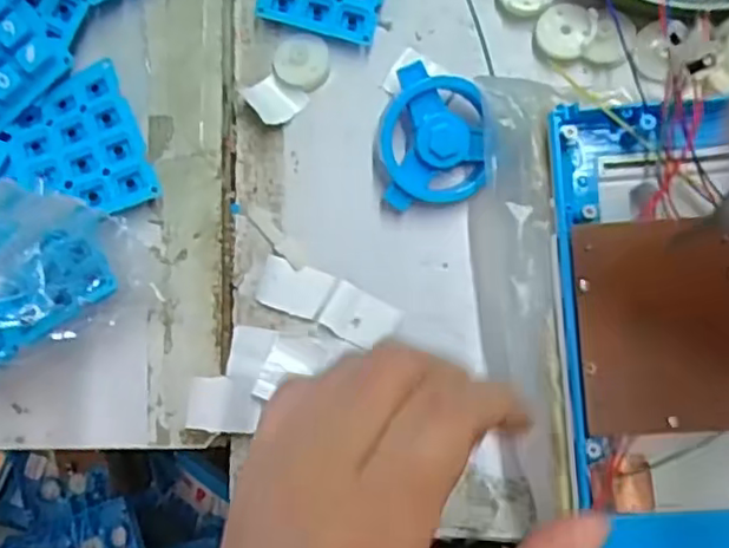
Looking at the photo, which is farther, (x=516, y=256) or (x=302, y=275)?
(x=302, y=275)

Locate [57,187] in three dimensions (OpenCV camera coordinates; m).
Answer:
(-0.119, -0.033, 0.288)

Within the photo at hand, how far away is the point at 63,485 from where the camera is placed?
878 millimetres

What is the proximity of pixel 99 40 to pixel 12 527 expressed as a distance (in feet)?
2.528

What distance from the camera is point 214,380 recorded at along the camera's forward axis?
291 millimetres

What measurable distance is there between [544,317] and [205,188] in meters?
0.142

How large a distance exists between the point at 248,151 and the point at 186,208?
36mm

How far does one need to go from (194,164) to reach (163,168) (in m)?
0.012

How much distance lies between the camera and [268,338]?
0.990 feet

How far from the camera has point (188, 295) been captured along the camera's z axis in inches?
11.75

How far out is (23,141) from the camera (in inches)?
11.74

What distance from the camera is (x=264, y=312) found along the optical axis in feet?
1.002

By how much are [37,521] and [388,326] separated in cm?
75.0

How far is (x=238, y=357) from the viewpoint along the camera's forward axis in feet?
0.985

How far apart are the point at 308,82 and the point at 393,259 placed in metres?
0.082

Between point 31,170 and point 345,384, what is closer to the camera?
point 345,384

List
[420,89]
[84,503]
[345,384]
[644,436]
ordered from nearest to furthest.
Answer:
[345,384] < [644,436] < [420,89] < [84,503]

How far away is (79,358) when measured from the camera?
0.296 meters

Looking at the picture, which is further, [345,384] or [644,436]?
[644,436]

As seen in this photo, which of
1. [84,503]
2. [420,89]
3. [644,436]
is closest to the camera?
[644,436]

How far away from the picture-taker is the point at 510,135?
0.885ft

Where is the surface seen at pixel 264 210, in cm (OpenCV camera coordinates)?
(-4.1, -2.6, 31.0)

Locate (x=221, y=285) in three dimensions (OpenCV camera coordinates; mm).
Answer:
(-57, 4, 299)
